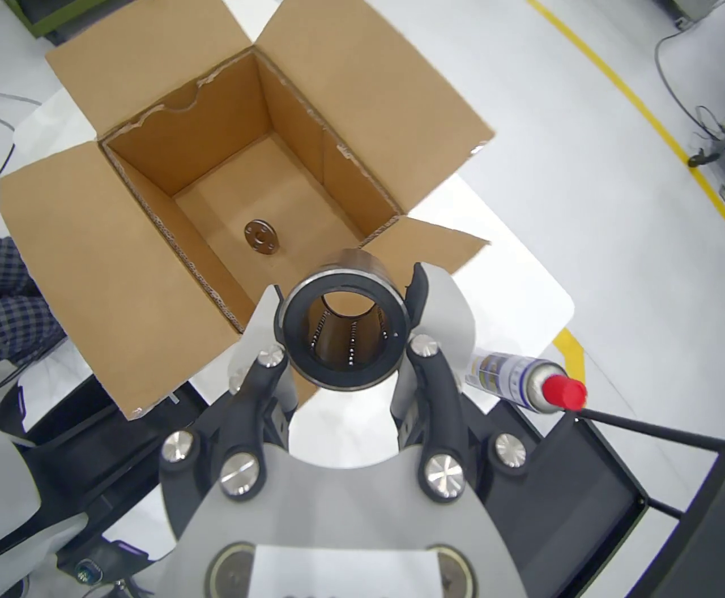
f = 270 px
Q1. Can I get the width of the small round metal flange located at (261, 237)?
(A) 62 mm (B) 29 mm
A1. (A) 62 mm

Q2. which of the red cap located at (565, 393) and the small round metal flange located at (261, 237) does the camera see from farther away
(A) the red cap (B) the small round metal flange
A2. (B) the small round metal flange

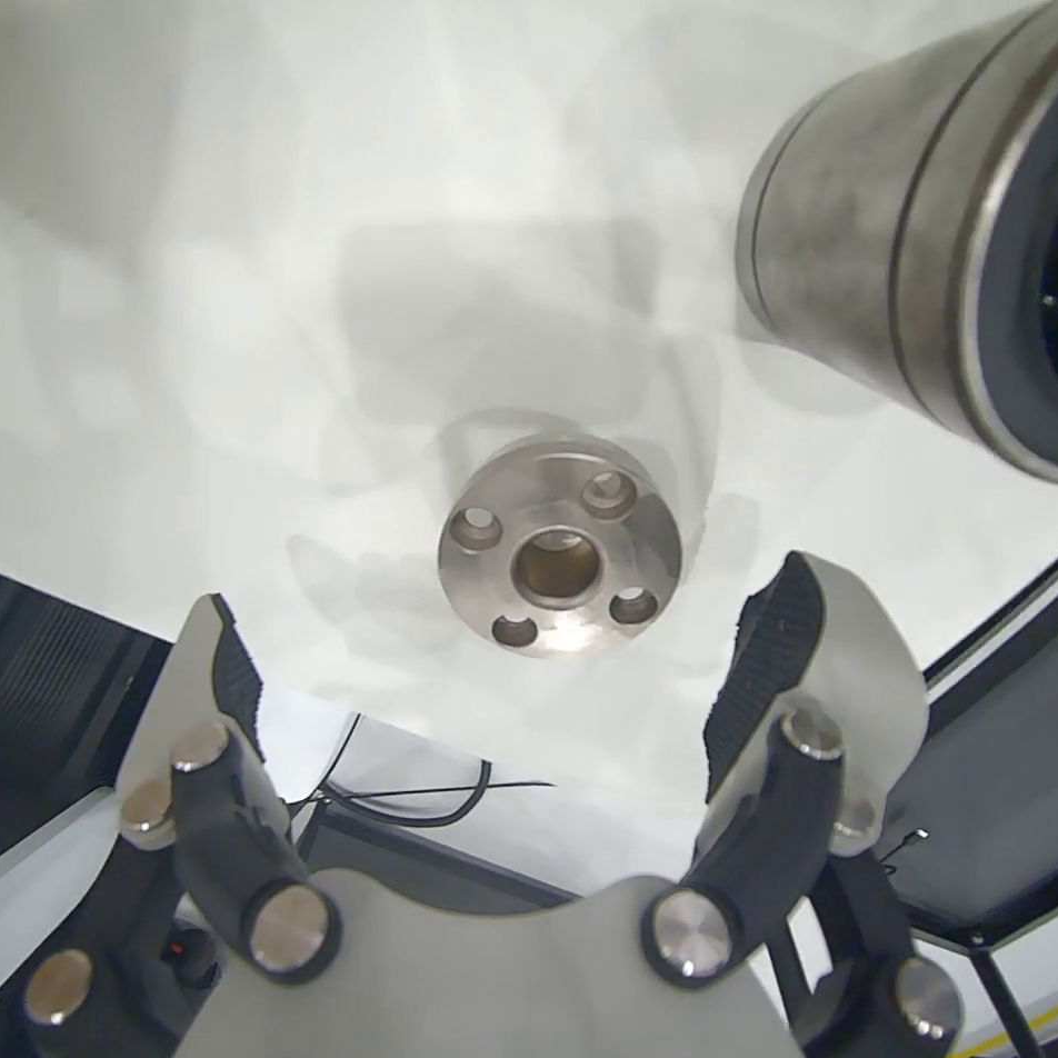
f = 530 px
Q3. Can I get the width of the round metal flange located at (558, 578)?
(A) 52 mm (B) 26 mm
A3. (A) 52 mm

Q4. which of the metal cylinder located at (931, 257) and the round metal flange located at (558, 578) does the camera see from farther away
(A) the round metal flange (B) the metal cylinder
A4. (A) the round metal flange

